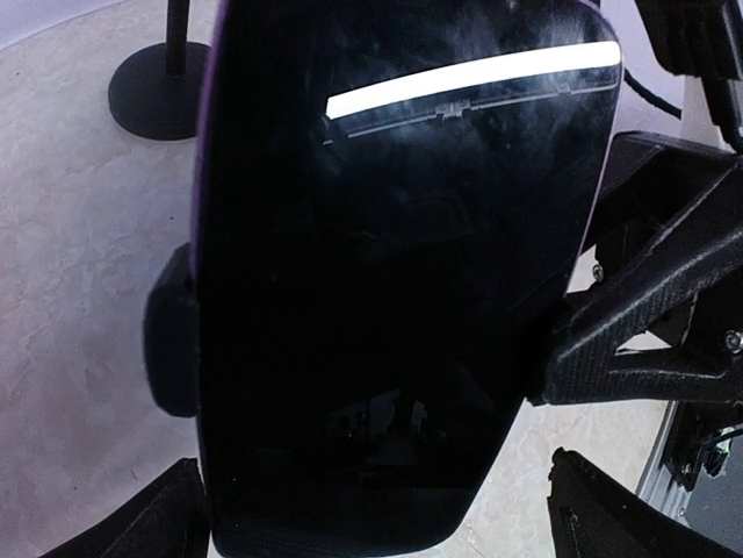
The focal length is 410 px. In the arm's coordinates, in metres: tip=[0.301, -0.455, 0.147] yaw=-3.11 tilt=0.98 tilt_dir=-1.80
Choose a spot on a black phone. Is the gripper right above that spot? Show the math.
Black phone: pixel (403, 151)
Where the gripper would land: (377, 483)
Error right in the picture ≈ -0.019 m (as if seen from straight overhead; perspective puts the point's pixel right of the landing spot)
Error up in the picture ≈ 0.044 m
Picture right, in the arm's axes = (cos(yaw), sin(yaw)) = (cos(-3.11), sin(-3.11)) = (-1.000, -0.032)
Picture up, in the arm's axes = (-sin(yaw), cos(yaw)) = (0.032, -1.000)
Move = error right × picture right + error up × picture up = -0.019 × (-1.000, -0.032) + 0.044 × (0.032, -1.000) = (0.020, -0.043) m
Goal = tip + move = (0.301, -0.455) + (0.020, -0.043) = (0.321, -0.498) m
Length of the move = √(0.020² + (-0.043)²) = 0.047 m
Lined up (within 0.02 m)? 0.047 ≥ 0.02, so no
